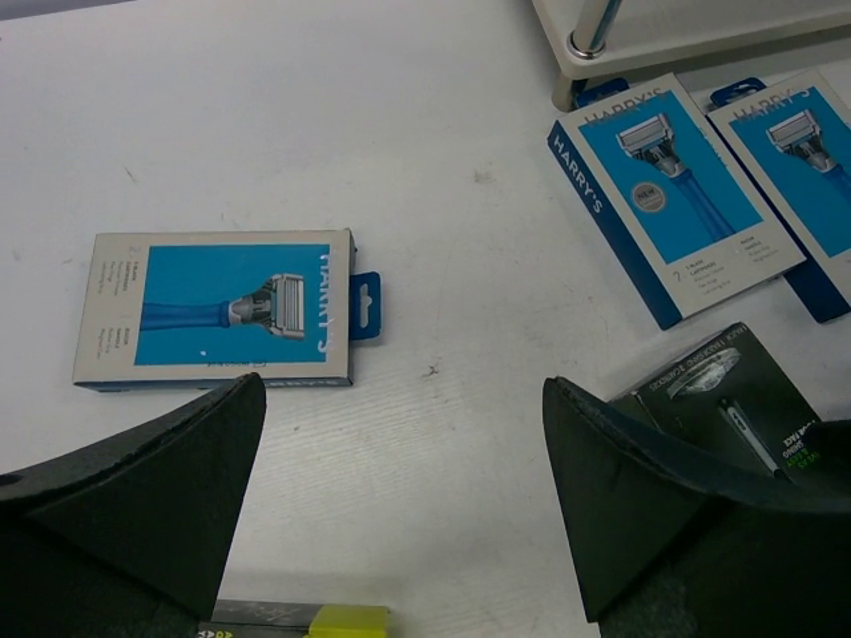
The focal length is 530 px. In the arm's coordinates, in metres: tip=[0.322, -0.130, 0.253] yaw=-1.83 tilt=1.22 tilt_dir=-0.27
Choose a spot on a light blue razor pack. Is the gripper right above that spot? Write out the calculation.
Light blue razor pack: at (693, 231)
Spot straight below the gripper: (409, 457)
Gap right in the picture ≈ 0.212 m
Gap up in the picture ≈ 0.165 m
Picture right, in the arm's axes = (cos(yaw), sin(yaw)) = (cos(-1.83), sin(-1.83)) = (-0.256, -0.967)
Picture up, in the arm's axes = (-sin(yaw), cos(yaw)) = (0.967, -0.256)
Move = gap right · picture right + gap up · picture up = 0.212 · (-0.256, -0.967) + 0.165 · (0.967, -0.256) = (0.105, -0.247) m
Goal = tip + move = (0.322, -0.130) + (0.105, -0.247) = (0.427, -0.377) m
Distance to move = √(0.105² + (-0.247)²) = 0.268 m
Lined up (within 0.02 m)? 0.268 ≥ 0.02, so no
